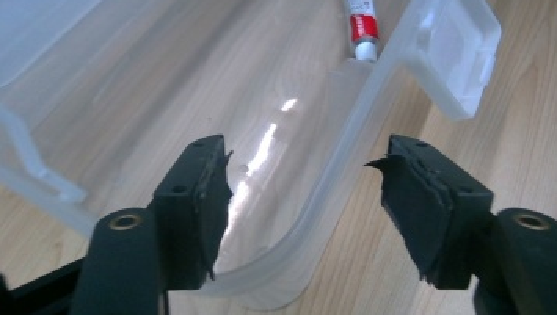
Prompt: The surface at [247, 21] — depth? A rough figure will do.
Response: 30 cm

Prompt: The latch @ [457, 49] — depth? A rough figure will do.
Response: 17 cm

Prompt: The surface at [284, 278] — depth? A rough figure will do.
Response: 19 cm

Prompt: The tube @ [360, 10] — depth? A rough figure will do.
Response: 26 cm

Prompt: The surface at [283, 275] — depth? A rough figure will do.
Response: 19 cm

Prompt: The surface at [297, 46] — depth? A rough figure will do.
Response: 28 cm

